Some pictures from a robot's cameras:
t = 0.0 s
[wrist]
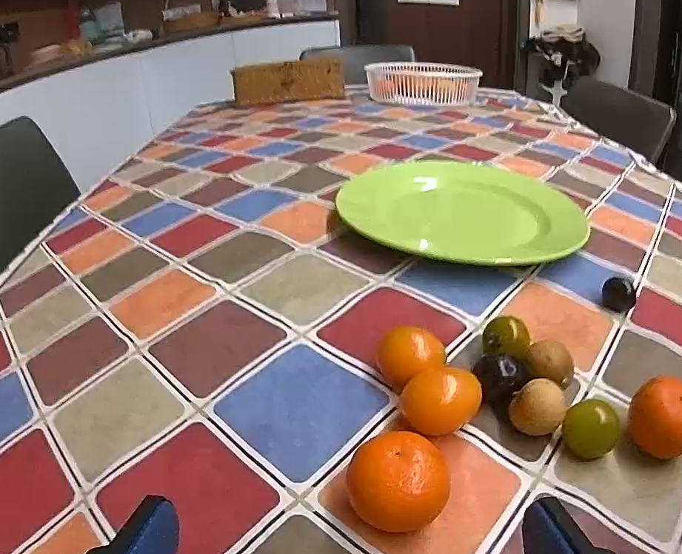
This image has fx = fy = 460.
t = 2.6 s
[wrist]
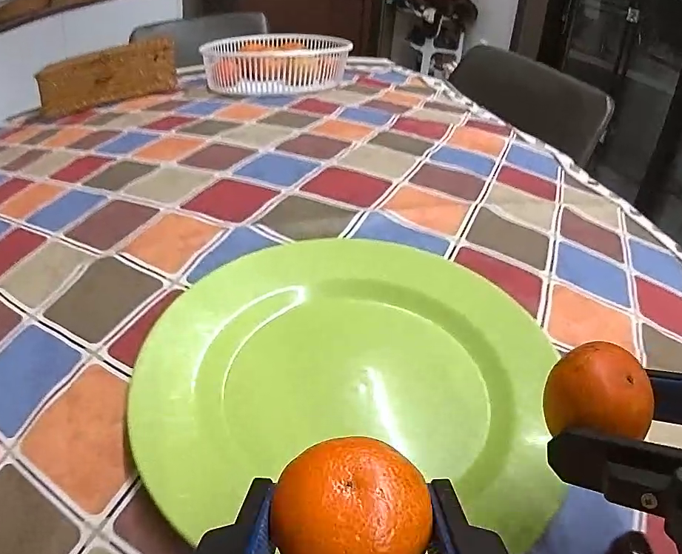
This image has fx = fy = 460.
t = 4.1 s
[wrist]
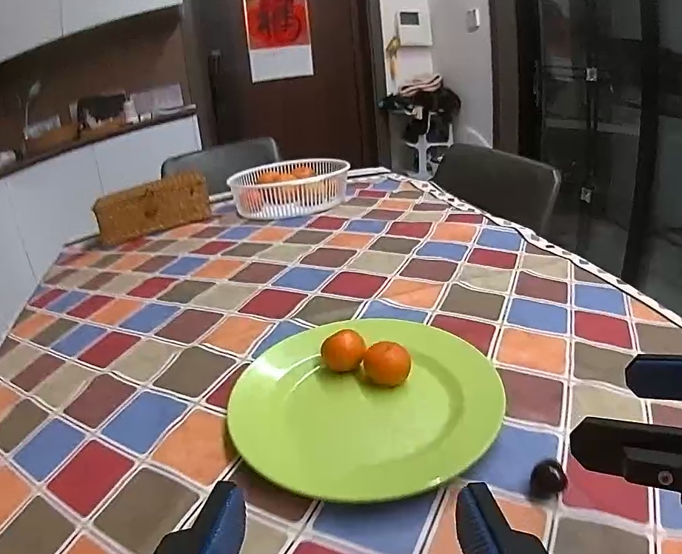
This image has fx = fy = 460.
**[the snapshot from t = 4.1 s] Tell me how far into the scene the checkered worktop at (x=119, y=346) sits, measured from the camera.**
It's 50.3 cm away.

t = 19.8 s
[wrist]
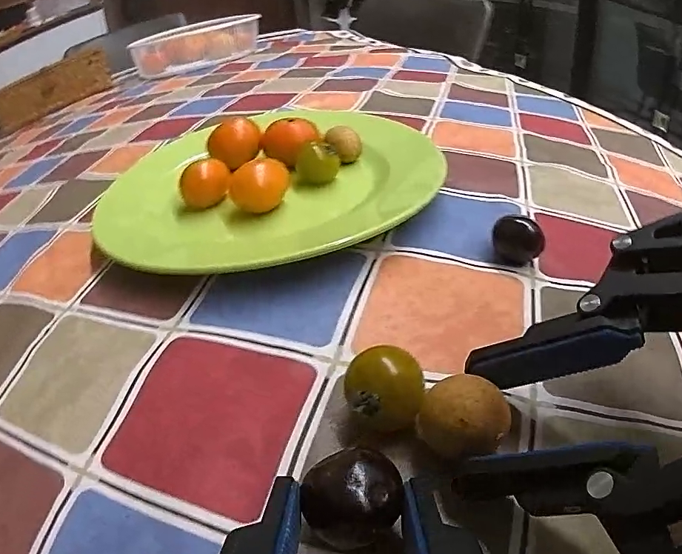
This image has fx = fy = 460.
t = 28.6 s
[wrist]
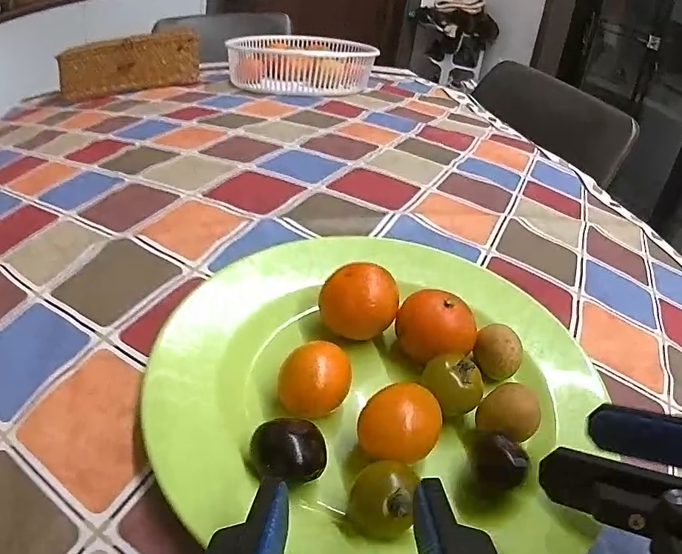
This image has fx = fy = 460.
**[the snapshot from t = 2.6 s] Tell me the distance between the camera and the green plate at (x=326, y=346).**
24.3 cm.

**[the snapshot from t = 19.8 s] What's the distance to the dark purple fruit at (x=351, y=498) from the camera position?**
Its depth is about 10.2 cm.

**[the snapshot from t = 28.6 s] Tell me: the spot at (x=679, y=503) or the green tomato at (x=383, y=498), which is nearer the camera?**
The spot at (x=679, y=503).

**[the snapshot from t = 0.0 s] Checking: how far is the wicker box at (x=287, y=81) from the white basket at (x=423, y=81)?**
The distance is about 30.4 cm.

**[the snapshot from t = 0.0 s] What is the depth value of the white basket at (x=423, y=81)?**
It's 89.5 cm away.

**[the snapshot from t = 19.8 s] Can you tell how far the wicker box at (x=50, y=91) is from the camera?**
I'd estimate 71.6 cm.

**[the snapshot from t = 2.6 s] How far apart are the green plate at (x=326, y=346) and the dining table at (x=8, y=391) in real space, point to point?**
It's about 19.3 cm.

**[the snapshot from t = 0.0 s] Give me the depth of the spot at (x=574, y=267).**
It's roughly 32.7 cm from the lens.

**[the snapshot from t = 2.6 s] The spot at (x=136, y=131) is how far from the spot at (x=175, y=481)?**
I'd say 53.1 cm.

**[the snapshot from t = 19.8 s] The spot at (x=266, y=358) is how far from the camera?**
It's roughly 17.7 cm from the lens.

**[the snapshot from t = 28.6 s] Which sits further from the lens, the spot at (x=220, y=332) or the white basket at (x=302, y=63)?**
The white basket at (x=302, y=63), by depth.

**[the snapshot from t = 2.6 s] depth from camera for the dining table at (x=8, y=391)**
I'd say 21.0 cm.

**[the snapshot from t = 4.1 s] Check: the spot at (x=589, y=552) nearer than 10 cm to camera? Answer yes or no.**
no

